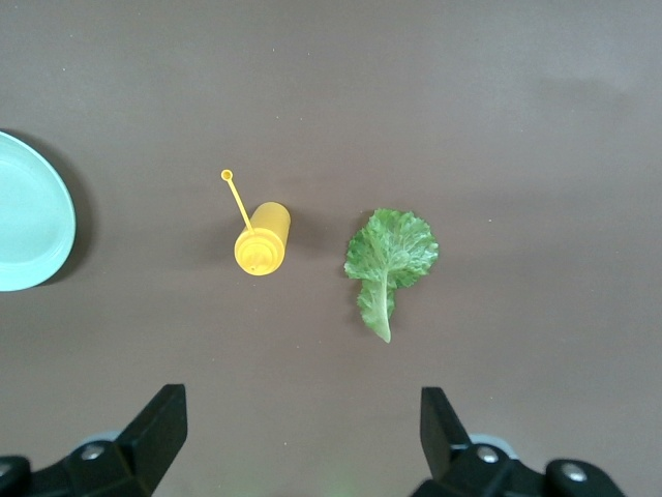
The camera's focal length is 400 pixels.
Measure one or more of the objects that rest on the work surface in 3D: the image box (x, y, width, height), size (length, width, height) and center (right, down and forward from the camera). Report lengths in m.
- yellow cup with straw: [221, 170, 70, 105], [0.098, 0.046, 0.153], [-0.090, -0.034, 0.434] m
- green lettuce leaf: [344, 209, 95, 134], [0.149, 0.105, 0.037], [0.070, 0.023, 0.520] m

